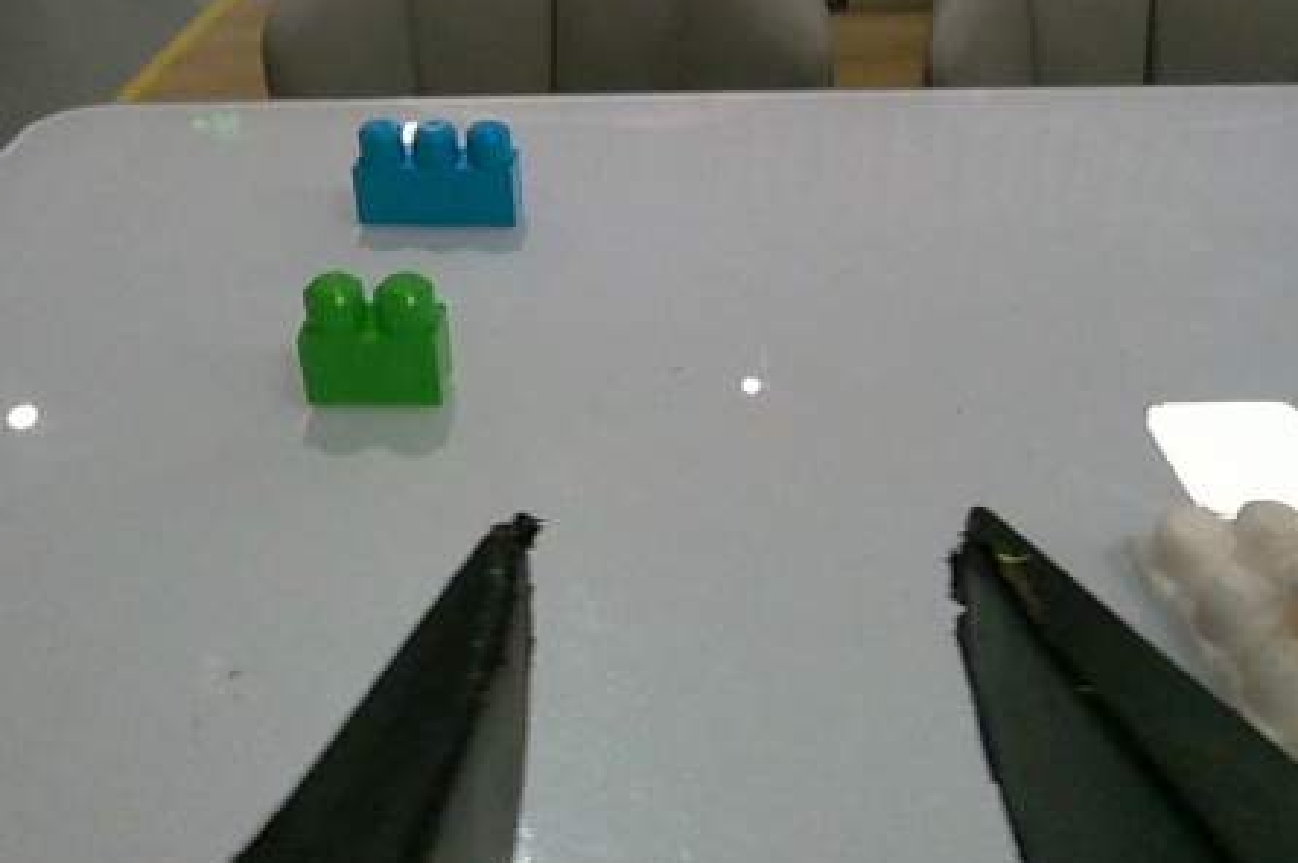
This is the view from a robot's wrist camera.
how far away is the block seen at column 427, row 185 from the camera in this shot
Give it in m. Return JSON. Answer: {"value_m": 0.69}
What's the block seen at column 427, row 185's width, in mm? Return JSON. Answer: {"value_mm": 62}
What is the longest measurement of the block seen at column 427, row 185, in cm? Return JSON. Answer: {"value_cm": 10}
